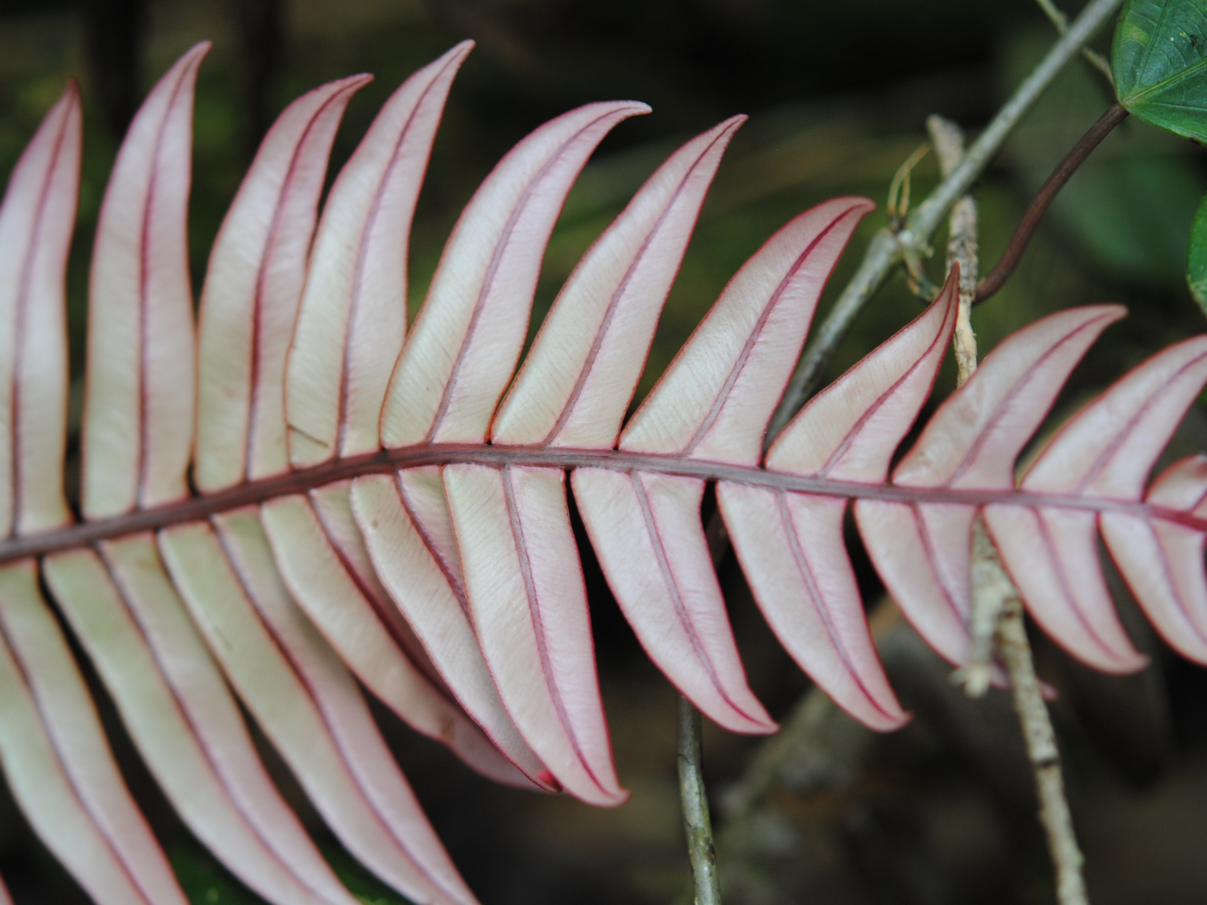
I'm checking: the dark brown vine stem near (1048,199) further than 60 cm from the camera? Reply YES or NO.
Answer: NO.
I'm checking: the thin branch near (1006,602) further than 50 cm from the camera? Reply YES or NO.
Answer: NO.
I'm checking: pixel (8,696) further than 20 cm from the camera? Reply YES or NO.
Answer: YES.
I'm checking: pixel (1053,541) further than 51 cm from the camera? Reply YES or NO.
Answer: NO.
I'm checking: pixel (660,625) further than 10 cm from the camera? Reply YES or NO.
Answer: YES.
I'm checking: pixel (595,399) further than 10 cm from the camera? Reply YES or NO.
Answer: YES.
